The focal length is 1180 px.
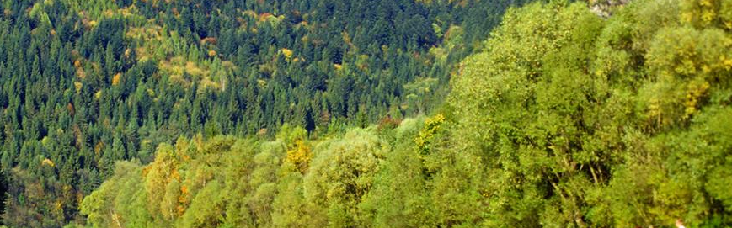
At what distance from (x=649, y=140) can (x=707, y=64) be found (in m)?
7.96

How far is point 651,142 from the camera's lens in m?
73.1

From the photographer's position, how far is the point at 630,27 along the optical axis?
7672 centimetres

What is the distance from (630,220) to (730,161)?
1100 cm

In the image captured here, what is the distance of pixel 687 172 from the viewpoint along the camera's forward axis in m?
70.1

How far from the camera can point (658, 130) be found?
76391mm

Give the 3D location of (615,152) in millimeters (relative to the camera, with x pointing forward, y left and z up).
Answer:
(79166, -15981, -2561)

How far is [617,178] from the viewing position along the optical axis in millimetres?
76912

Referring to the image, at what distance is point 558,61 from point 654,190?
1188 cm

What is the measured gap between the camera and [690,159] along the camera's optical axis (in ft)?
224

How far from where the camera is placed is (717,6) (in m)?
69.7

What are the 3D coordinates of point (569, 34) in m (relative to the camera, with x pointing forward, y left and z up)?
(80.74, -13.25, 5.24)

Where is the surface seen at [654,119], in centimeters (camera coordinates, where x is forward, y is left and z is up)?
(7535, -1749, -36)

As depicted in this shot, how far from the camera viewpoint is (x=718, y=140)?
6596cm

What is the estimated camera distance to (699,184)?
226ft
